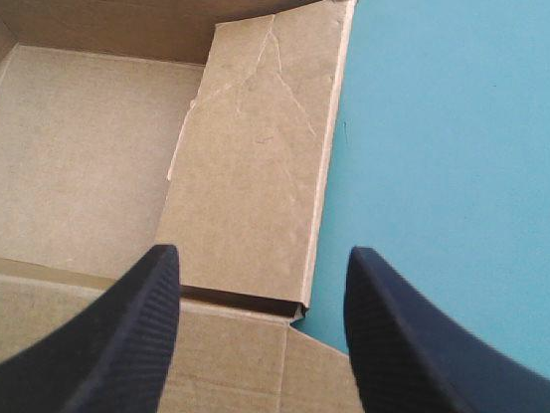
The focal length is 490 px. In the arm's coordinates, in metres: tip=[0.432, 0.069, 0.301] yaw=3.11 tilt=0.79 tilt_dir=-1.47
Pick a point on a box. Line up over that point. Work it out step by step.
Box: pixel (128, 109)
Going straight down, the gripper lands at: (287, 321)
Gap right in the image ≈ -0.124 m
Gap up in the image ≈ 0.158 m
Image right, in the arm's axes = (cos(yaw), sin(yaw)) = (cos(3.11), sin(3.11)) = (-1.000, 0.032)
Image up, in the arm's axes = (-sin(yaw), cos(yaw)) = (-0.032, -1.000)
Move = gap right × image right + gap up × image up = -0.124 × (-1.000, 0.032) + 0.158 × (-0.032, -1.000) = (0.119, -0.162) m
New position = tip + move = (0.432, 0.069) + (0.119, -0.162) = (0.551, -0.093) m
Length of the move = √(0.119² + (-0.162)²) = 0.201 m
Lined up to begin with (within 0.02 m)? 0.201 ≥ 0.02, so no
